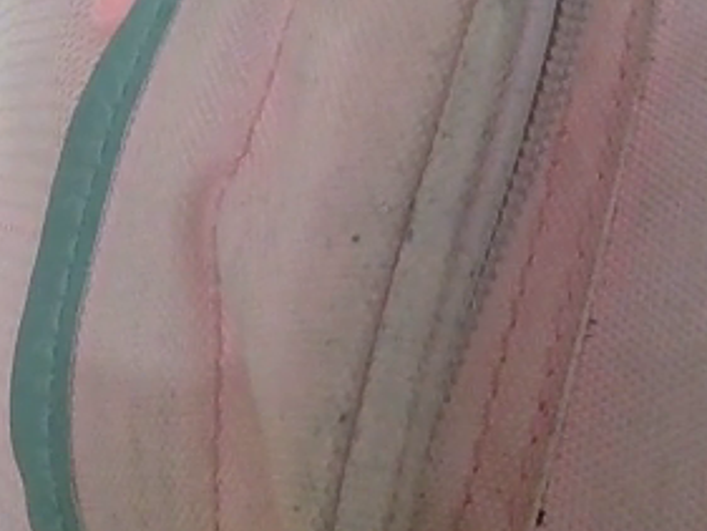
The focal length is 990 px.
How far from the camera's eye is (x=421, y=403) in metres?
0.081

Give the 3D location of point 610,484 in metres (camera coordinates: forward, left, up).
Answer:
(0.093, -0.024, -0.020)

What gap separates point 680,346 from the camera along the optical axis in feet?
0.309

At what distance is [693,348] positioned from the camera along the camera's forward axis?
0.306 ft

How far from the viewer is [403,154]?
88 mm

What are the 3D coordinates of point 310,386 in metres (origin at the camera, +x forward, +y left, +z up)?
(0.085, 0.004, -0.010)

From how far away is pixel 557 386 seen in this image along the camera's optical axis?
3.81 inches

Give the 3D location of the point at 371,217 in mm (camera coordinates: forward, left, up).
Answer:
(87, -2, 4)

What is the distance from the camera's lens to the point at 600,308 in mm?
98

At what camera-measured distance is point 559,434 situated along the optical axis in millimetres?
96

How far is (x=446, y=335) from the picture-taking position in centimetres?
8.3

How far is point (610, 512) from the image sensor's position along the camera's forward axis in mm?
92
